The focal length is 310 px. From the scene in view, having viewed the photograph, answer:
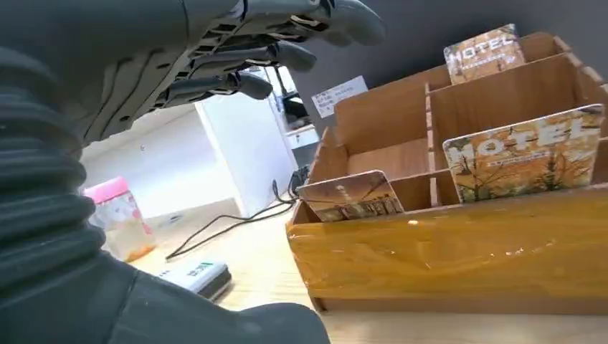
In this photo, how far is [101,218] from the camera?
0.518 m

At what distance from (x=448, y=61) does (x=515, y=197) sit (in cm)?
15.5

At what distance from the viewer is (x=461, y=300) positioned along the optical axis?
174 millimetres

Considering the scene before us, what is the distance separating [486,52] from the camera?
24.2cm

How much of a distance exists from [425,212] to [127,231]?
530 millimetres

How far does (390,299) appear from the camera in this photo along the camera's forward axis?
7.82 inches

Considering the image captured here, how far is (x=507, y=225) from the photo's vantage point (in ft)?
0.476

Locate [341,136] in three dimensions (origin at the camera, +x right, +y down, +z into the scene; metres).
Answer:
(0.033, -0.038, 0.318)

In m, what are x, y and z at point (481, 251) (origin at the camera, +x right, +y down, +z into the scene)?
(0.088, 0.040, 0.156)

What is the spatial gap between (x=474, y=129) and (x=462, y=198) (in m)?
0.125

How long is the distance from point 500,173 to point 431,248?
5.5cm

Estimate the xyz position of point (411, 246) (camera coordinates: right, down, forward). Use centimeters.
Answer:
(5.8, 4.2, 17.4)

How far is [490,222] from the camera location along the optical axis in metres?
0.148

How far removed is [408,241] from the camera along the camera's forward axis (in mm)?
174

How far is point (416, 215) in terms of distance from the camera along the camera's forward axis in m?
0.171

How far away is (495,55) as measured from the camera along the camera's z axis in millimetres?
239
